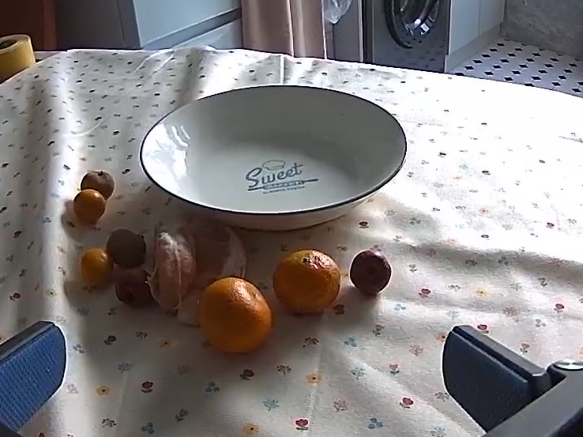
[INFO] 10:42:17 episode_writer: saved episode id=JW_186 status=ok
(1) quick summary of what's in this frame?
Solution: A gripper faces a cloth-covered table with an empty white bowl and several small fruits, including oranges and a peeled citrus, with a washing machine in the background.
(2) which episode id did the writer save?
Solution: The saved episode id is JW_186.
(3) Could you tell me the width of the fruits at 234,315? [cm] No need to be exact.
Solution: ~4 cm
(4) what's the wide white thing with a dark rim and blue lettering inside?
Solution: A shallow bowl
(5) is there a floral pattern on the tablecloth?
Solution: Yes, small flowers
